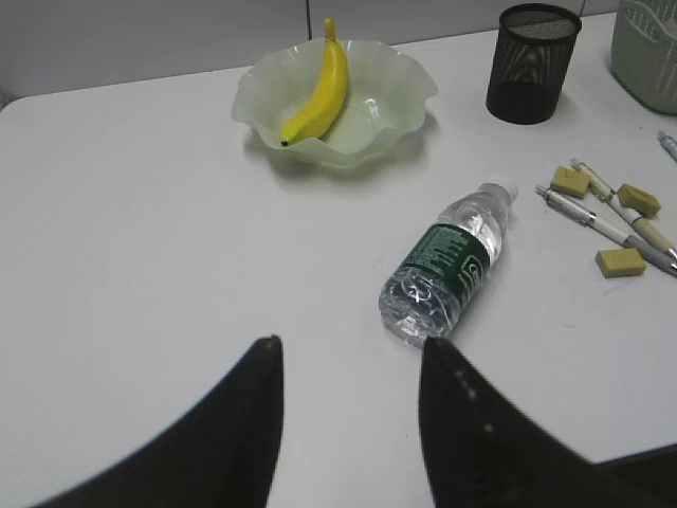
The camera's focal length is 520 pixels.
Across, is the bottle bigger than 20 mm? Answer: Yep.
Which object has the greater depth, the bottle or the banana? Answer: The banana.
distance from camera to the grey pen @ (565, 205) (mm)? Answer: 484 mm.
depth from camera for the white cap
Give it in mm. Answer: 476 mm.
